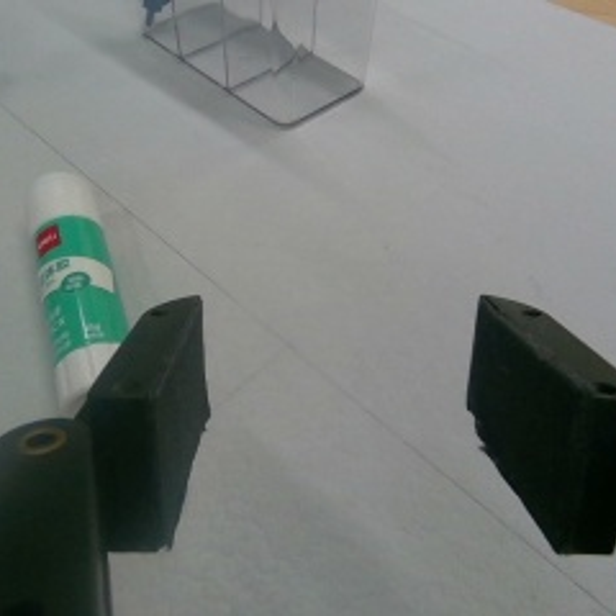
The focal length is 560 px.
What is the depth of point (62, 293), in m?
0.17
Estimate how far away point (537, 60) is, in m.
0.31
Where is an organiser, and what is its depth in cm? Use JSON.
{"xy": [265, 50], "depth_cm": 26.6}
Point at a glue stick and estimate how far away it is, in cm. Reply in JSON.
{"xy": [70, 296], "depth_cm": 17.4}
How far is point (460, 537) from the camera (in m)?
0.16
